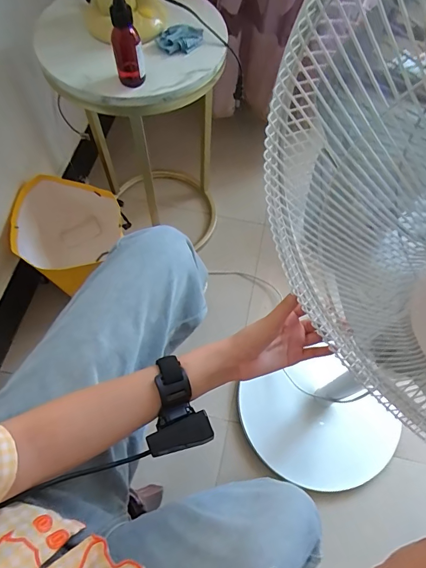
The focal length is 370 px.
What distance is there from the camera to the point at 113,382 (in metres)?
0.397

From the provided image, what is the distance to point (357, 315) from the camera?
403 mm

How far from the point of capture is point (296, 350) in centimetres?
45.1

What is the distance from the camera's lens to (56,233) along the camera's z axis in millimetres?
1047

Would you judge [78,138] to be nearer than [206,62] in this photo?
No

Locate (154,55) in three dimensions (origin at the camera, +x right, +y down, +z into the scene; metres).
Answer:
(-0.094, -0.367, 0.613)

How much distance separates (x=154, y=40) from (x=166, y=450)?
2.028 ft

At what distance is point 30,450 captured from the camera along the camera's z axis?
334 mm

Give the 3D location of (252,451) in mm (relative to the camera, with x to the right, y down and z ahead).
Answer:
(94, 400, 884)

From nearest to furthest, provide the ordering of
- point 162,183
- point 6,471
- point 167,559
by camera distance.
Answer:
point 6,471, point 167,559, point 162,183

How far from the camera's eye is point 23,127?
885 mm

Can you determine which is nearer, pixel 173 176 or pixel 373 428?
pixel 373 428

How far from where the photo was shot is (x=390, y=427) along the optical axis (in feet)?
2.642

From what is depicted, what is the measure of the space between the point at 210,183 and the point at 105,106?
1.854 feet

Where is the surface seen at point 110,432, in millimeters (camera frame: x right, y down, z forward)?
(-104, 151, 380)

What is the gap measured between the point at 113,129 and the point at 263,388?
2.694ft

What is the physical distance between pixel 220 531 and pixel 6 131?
91.9 centimetres

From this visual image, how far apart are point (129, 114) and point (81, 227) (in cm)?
49.8

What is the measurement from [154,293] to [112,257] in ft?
0.251

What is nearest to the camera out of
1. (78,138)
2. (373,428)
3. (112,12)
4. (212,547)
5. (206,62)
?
(212,547)

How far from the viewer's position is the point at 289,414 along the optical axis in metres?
0.861

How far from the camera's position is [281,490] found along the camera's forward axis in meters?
0.596

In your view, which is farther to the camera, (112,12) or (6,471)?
(112,12)
